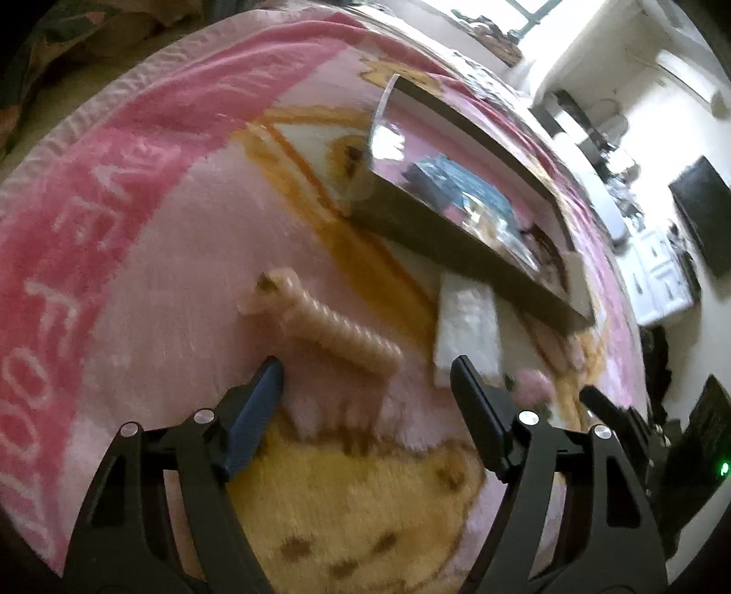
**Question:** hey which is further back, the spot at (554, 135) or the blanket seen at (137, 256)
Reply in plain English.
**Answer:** The spot at (554, 135) is further away.

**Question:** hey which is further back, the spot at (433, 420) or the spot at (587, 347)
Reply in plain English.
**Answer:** The spot at (587, 347) is further away.

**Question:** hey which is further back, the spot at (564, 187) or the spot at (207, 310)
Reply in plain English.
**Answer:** The spot at (564, 187) is further away.

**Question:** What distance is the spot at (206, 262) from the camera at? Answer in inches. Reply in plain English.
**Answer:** Looks like 4.7 inches.

